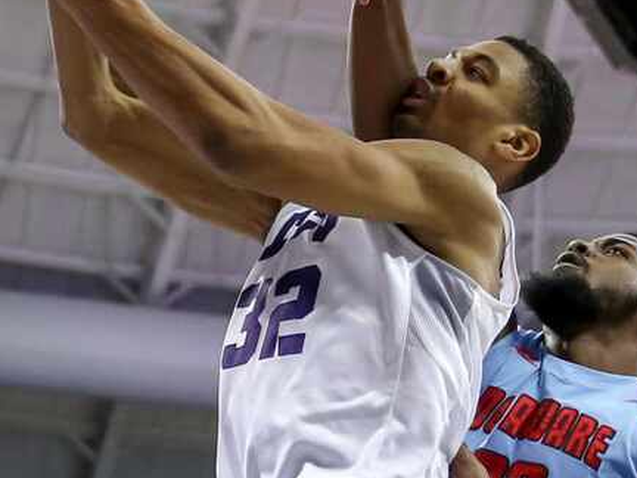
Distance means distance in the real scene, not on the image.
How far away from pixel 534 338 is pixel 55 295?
29.0m

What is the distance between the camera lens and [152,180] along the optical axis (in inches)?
380

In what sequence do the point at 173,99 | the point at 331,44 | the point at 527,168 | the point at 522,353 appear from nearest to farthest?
the point at 173,99 → the point at 527,168 → the point at 522,353 → the point at 331,44

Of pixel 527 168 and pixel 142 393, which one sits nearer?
pixel 527 168

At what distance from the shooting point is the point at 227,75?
801cm

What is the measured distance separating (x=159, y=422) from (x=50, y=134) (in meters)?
7.06

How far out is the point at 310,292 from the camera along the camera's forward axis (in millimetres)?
8501

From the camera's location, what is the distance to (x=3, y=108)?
133ft

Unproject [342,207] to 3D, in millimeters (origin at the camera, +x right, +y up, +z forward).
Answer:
(53, 69, 8207)

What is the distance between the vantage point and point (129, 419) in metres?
46.9

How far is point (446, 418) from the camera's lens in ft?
27.9

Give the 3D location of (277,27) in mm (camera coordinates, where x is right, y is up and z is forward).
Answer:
(-415, 2164, 38492)

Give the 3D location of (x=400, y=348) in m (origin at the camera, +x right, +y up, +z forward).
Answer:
(0.18, -0.25, 8.39)

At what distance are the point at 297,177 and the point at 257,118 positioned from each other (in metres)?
0.16

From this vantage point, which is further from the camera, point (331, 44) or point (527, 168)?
point (331, 44)

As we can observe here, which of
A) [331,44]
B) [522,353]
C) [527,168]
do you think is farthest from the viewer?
[331,44]

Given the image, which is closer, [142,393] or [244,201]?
[244,201]

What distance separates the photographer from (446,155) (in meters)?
8.60

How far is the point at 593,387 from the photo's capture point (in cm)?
1159

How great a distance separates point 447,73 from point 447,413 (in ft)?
3.76

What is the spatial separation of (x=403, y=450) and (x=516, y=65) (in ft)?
4.93

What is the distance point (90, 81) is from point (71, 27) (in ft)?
0.50

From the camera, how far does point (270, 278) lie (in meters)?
8.74
